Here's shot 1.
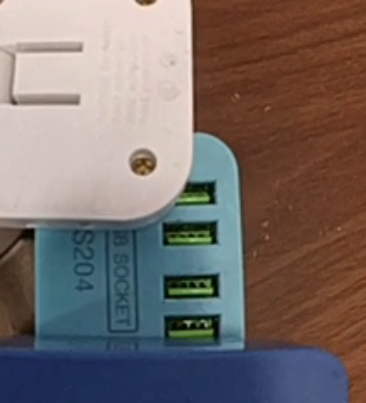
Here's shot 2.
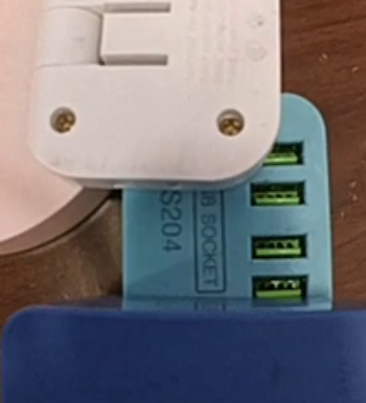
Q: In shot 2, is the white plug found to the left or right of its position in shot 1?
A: right
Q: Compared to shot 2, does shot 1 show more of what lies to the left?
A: no
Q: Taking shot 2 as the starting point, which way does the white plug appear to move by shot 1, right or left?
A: left
